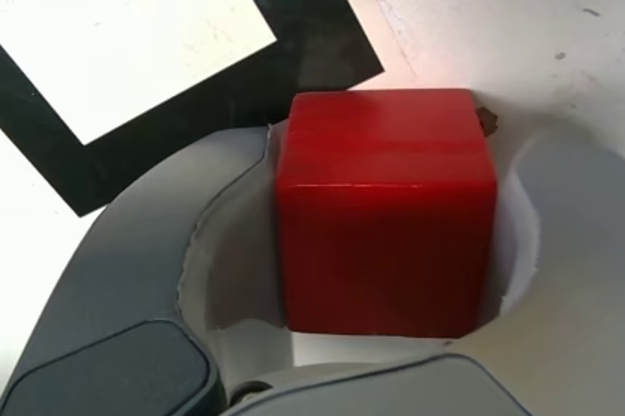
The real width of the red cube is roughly 3.7 cm.
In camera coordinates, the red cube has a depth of 10.5 cm.
